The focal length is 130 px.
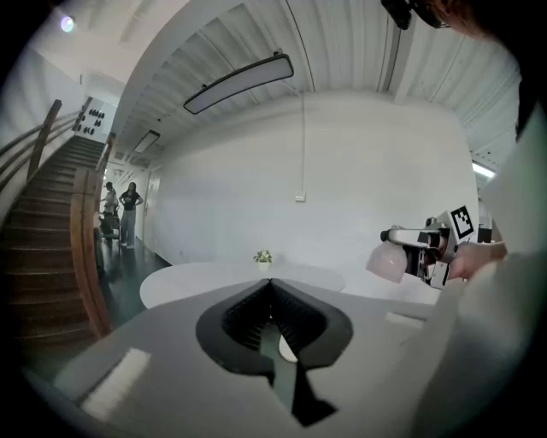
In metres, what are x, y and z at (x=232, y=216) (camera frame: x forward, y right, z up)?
(1.431, -0.440, 0.005)

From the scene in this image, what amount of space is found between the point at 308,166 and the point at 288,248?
78.9cm

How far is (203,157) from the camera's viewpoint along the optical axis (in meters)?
1.747

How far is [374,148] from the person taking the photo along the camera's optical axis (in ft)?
2.962

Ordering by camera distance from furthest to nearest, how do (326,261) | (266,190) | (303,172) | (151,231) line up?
(151,231), (266,190), (303,172), (326,261)

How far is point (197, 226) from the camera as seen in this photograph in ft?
5.508

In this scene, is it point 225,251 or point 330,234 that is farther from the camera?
point 225,251

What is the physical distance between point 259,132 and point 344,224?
1.376 m

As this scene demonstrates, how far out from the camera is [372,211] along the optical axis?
90.2cm

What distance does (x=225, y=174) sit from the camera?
1529mm

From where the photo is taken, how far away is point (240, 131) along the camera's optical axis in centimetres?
150.2

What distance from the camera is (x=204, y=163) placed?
5.655 ft

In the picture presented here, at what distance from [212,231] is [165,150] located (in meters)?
2.821

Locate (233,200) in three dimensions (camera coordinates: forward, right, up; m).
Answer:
(1.441, -0.434, 0.192)

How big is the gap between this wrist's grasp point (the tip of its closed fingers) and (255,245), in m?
1.221

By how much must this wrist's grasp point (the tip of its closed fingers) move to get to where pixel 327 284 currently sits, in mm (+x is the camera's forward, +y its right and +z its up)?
(617, 349, -374)

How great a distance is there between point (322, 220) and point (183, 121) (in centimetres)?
268.4

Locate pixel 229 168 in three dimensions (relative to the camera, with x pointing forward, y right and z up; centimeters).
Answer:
(151.0, -52.5, 61.6)

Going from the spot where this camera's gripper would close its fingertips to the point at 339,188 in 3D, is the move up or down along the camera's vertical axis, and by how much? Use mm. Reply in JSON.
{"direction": "up", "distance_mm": 300}

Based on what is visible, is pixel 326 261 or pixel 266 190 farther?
pixel 266 190

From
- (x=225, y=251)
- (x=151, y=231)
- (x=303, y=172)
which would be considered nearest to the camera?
(x=303, y=172)

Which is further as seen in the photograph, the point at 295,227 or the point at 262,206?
the point at 262,206

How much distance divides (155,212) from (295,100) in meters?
3.443

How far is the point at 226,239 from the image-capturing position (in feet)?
4.739

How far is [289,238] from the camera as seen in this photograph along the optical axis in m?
1.164

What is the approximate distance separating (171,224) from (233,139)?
1.827 m

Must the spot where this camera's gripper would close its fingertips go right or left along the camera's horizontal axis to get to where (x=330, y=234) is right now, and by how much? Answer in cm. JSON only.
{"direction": "right", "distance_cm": 48.8}
